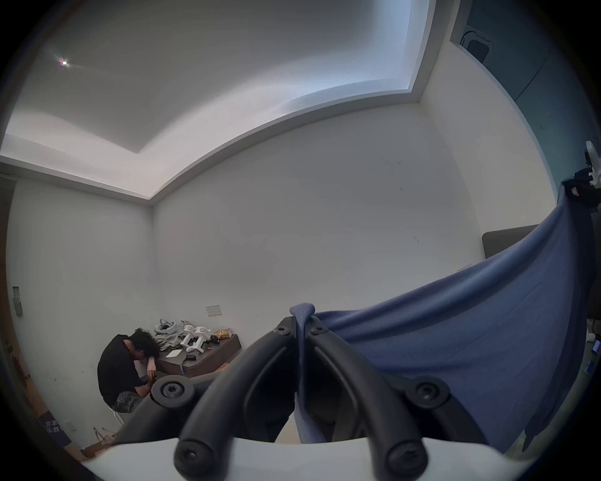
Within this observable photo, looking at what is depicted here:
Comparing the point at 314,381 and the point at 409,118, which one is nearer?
the point at 314,381

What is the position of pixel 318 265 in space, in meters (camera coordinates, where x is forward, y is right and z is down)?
(1.279, 0.129, 0.173)

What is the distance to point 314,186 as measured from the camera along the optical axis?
1318 mm

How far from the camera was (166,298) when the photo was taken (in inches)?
63.80

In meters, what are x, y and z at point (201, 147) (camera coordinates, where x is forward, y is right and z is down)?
(1.470, -1.017, -0.960)

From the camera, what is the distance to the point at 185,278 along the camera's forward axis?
5.067 feet

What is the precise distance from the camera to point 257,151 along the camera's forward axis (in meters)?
1.442

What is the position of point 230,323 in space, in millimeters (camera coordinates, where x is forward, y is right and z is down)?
(1412, -631, 744)

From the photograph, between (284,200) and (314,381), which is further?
(284,200)

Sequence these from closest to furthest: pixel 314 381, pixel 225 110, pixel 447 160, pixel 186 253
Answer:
pixel 314 381, pixel 447 160, pixel 225 110, pixel 186 253

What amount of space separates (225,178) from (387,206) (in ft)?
4.634

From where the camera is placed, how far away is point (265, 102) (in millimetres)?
1329

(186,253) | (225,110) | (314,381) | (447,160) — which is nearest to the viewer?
(314,381)

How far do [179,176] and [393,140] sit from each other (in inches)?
80.21

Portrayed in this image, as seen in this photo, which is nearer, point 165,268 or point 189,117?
point 189,117

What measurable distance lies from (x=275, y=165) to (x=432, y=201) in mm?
1310

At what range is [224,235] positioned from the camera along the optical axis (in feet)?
4.774

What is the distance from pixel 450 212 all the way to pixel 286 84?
1.792m

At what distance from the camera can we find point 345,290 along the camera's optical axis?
1.228 meters

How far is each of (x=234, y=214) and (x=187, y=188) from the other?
2.436 ft

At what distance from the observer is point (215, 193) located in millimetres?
1506

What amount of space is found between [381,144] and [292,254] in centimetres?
115.2

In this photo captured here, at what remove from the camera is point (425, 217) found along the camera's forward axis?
3.700 ft
